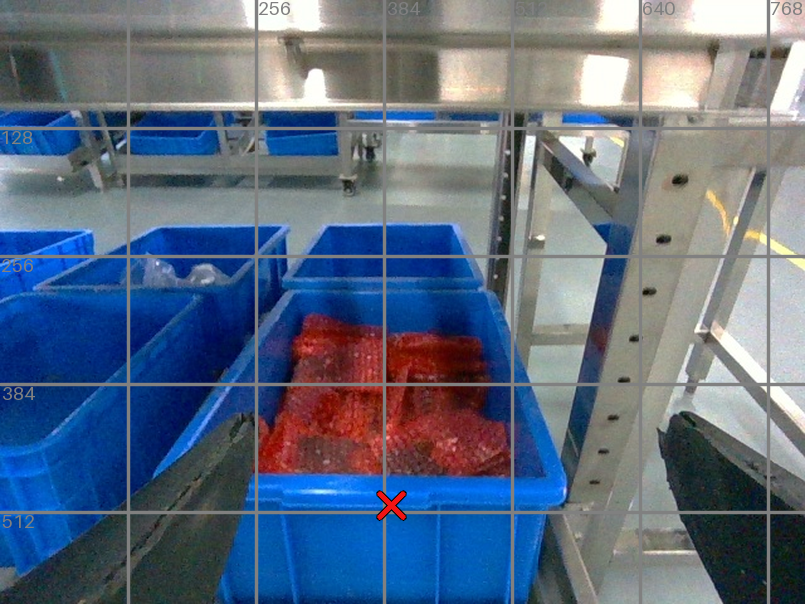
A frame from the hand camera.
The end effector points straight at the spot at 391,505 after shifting 1 inch left and 11 inches down.
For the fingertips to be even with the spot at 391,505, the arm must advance 8 inches.
